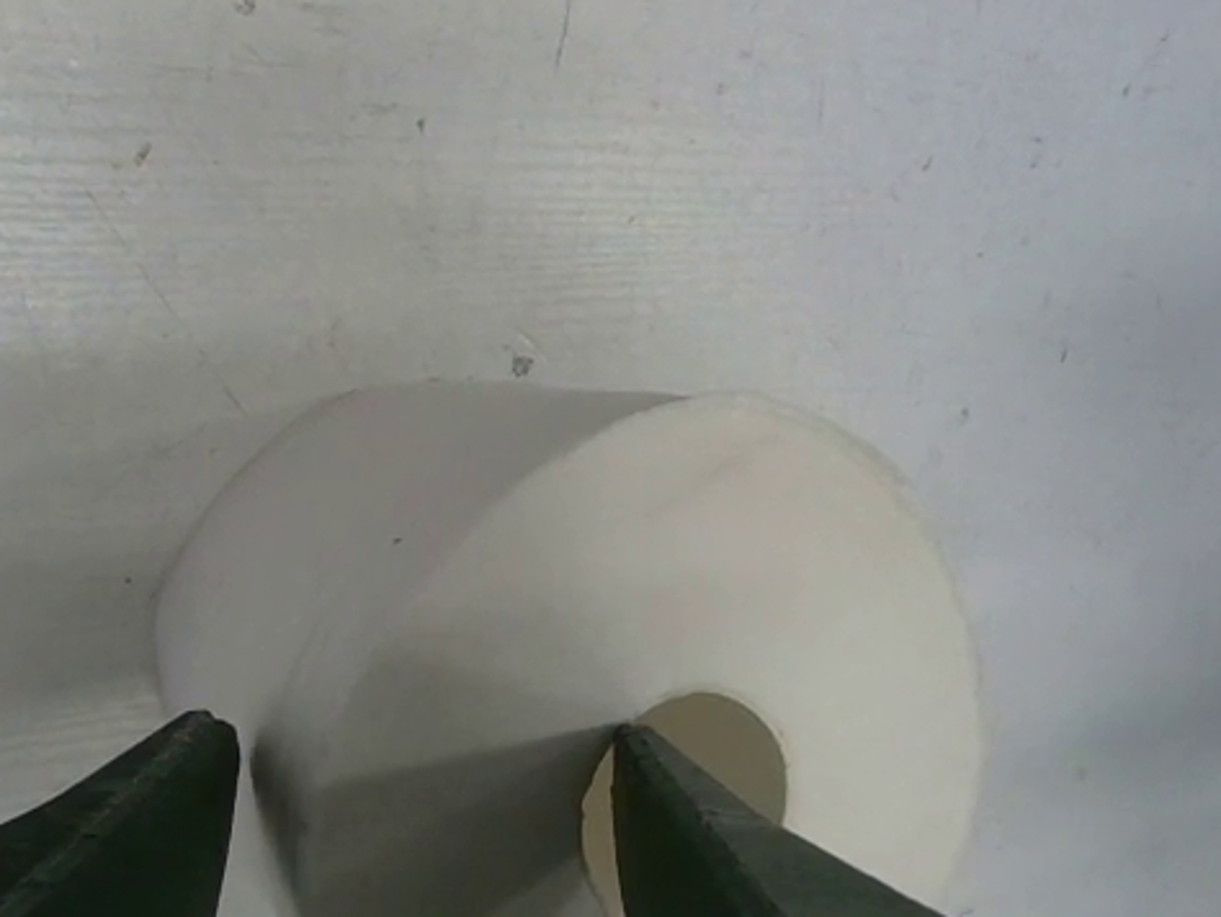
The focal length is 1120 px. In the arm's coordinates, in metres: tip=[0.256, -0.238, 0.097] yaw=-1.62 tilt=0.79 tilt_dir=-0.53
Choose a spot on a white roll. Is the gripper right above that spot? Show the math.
White roll: pixel (503, 562)
Spot straight below the gripper: (416, 743)
Error right in the image ≈ 0.005 m
Error up in the image ≈ 0.026 m
Image right, in the arm's axes = (cos(yaw), sin(yaw)) = (cos(-1.62), sin(-1.62)) = (-0.049, -0.999)
Image up, in the arm's axes = (-sin(yaw), cos(yaw)) = (0.999, -0.049)
Move = error right × image right + error up × image up = 0.005 × (-0.049, -0.999) + 0.026 × (0.999, -0.049) = (0.026, -0.006) m
Goal = tip + move = (0.256, -0.238) + (0.026, -0.006) = (0.282, -0.244) m
Length of the move = √(0.026² + (-0.006)²) = 0.027 m
Lined up (within 0.02 m)? 0.027 ≥ 0.02, so no
